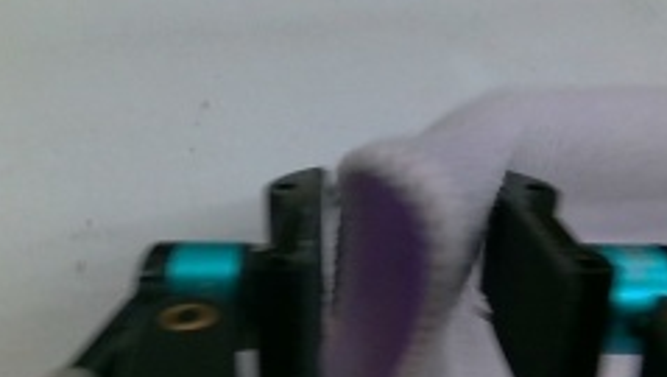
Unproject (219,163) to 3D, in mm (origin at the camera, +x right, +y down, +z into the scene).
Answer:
(-33, -7, 178)

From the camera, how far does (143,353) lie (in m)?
0.063

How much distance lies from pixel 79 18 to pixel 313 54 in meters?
0.077

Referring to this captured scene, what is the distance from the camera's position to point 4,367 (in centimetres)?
13.3

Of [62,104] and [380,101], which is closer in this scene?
[62,104]

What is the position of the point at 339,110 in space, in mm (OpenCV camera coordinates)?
(2, -26, 203)

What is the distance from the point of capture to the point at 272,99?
0.197 meters

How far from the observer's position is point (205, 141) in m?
0.181

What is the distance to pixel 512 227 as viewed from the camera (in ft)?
0.304

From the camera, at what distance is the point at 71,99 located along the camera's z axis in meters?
0.176

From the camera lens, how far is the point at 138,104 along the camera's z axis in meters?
0.181

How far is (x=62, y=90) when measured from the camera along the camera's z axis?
0.579 feet

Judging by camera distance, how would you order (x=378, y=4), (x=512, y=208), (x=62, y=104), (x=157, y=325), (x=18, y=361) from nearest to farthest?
1. (x=157, y=325)
2. (x=512, y=208)
3. (x=18, y=361)
4. (x=62, y=104)
5. (x=378, y=4)

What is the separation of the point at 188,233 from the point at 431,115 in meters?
0.097

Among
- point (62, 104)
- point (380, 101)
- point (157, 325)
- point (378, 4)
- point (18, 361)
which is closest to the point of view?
point (157, 325)

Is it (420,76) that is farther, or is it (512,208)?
(420,76)

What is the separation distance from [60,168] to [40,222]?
17 millimetres

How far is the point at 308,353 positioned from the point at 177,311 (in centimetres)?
1.8

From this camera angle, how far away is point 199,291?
0.078 metres

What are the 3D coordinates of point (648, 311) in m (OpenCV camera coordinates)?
(0.039, 0.015, 0.073)

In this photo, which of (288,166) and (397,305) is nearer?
(397,305)

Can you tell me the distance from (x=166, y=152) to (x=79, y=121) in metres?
0.025
